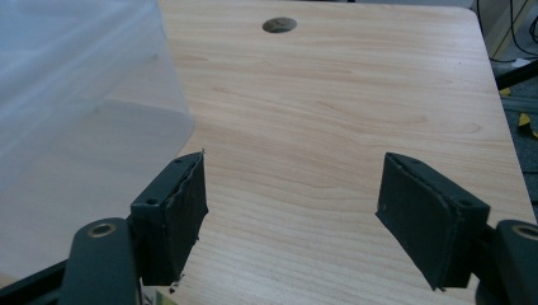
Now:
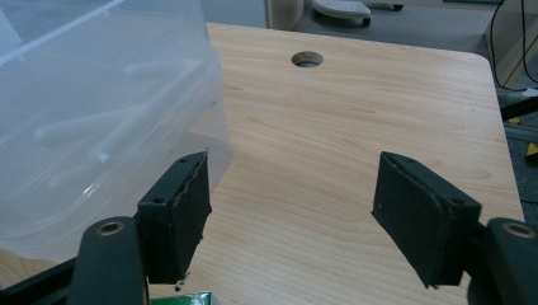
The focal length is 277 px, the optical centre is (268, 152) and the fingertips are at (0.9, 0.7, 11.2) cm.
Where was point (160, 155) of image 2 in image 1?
[73, 113]
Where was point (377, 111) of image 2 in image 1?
[355, 71]
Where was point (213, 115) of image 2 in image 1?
[160, 76]
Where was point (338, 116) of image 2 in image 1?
[312, 79]
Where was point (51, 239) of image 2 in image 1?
out of view
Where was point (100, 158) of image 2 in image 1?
out of view
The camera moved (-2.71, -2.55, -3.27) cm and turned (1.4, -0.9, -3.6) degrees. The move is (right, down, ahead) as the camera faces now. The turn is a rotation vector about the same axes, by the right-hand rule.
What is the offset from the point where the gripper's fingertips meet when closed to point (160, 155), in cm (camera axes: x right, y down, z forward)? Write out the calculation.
In image 1: (73, 113)
Lens distortion: small
Without the rotation = (73, 113) rotated by (-1.4, 0.9, 3.6) degrees = (83, 108)
Parallax in x = 83 - 160 = -77 px
Pixels from centre = 83 - 268 = -185 px
Depth = (focal length * move right - pixels from centre * move ahead) / parallax = (277 * (-2.71) - (-185) * (-3.27)) / (-77) = (-750.67 - 604.95) / (-77) = -1355.62 / (-77) = 17.6 cm
Right of the camera = (x - centre x) * depth / focal length = (160 - 268) * 17.6 / 277 = -6.9 cm
Down from the camera = (y - centre y) * depth / focal length = (155 - 152) * 17.6 / 277 = 0.2 cm
From the fingertips = (right, down, depth) - fingertips = (-6.9, 0.2, 17.6) - (0.9, 0.7, 11.2) = (-7.8, -0.5, 6.4) cm
Between the fingers? no
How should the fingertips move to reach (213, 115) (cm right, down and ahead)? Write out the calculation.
In image 1: (160, 76)
Lens distortion: small
Without the rotation = (160, 76) rotated by (-1.4, 0.9, 3.6) degrees = (170, 77)
Parallax in x = 170 - 213 = -43 px
Pixels from centre = 170 - 268 = -98 px
Depth = (focal length * move right - pixels from centre * move ahead) / parallax = (277 * (-2.71) - (-98) * (-3.27)) / (-43) = (-750.67 - 320.46) / (-43) = -1071.13 / (-43) = 24.9 cm
Right of the camera = (x - centre x) * depth / focal length = (213 - 268) * 24.9 / 277 = -4.9 cm
Down from the camera = (y - centre y) * depth / focal length = (115 - 152) * 24.9 / 277 = -3.3 cm
From the fingertips = (right, down, depth) - fingertips = (-4.9, -3.3, 24.9) - (0.9, 0.7, 11.2) = (-5.8, -4.0, 13.7) cm
Between the fingers? no
